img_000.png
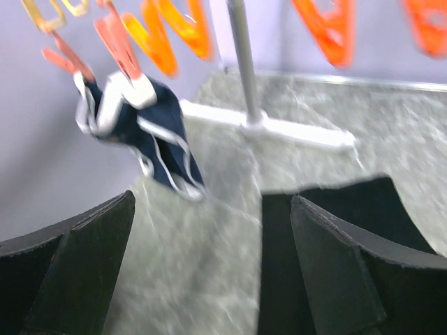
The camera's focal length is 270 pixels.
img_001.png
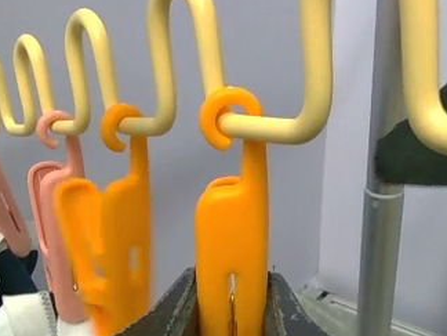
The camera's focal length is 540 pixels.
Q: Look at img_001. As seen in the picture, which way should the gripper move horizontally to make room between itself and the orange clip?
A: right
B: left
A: A
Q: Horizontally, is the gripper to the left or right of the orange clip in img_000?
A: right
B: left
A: B
